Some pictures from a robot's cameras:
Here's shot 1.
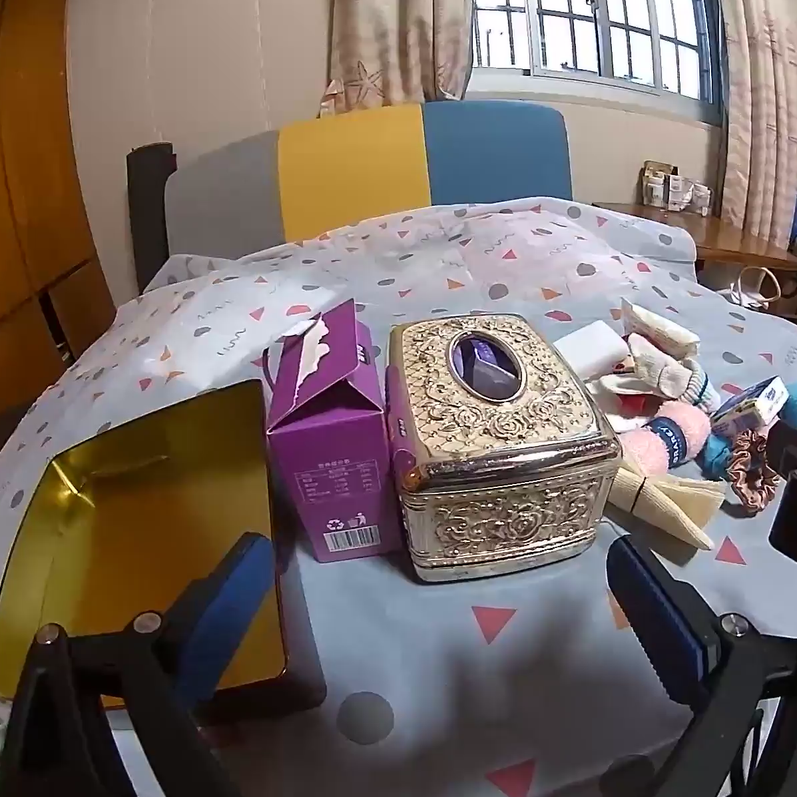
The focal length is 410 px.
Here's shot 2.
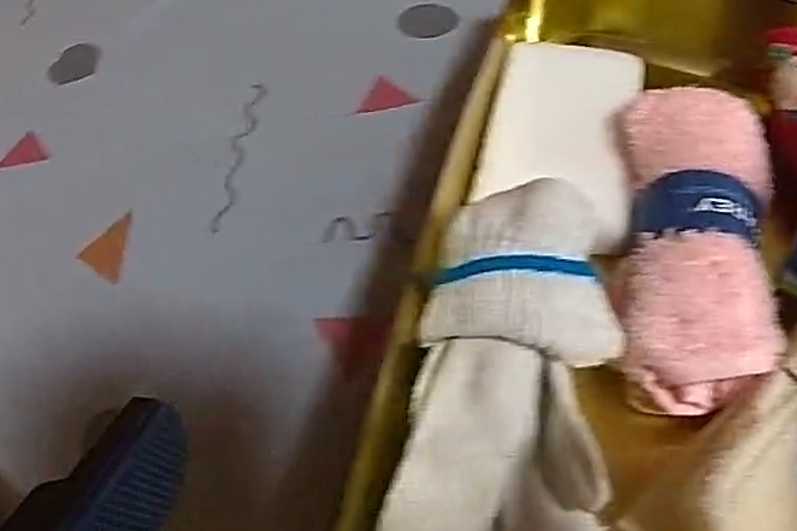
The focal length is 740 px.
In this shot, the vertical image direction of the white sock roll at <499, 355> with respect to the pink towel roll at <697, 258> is down.
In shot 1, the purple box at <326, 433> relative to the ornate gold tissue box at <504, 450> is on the left.
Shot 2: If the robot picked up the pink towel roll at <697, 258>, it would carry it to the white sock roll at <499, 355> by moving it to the left in the frame.
